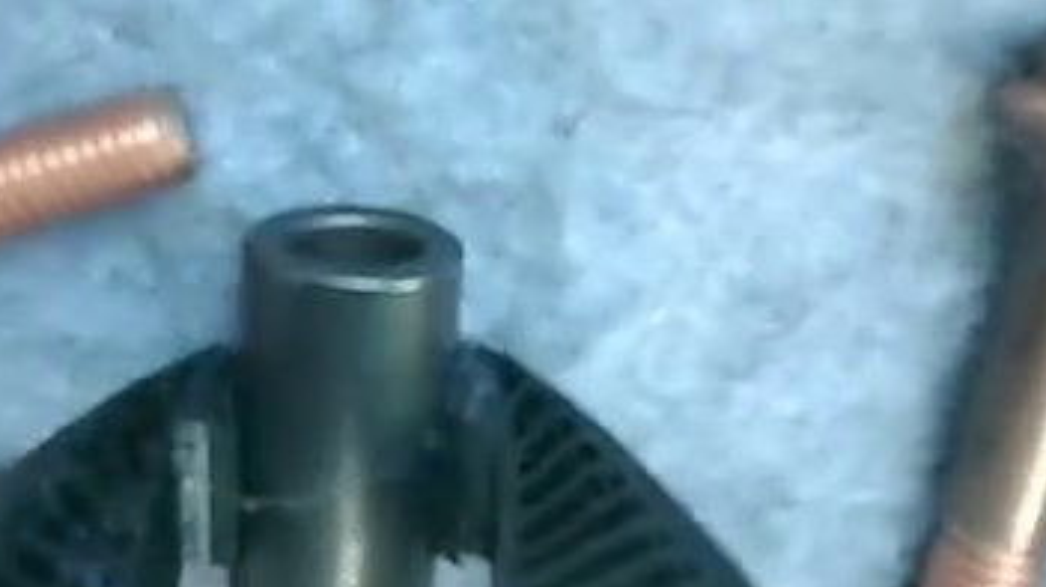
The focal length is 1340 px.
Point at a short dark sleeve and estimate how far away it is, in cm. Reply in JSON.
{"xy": [344, 290], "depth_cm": 10.0}
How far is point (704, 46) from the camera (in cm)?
11.1
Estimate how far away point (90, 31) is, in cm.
11.0
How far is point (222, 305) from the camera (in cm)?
11.8
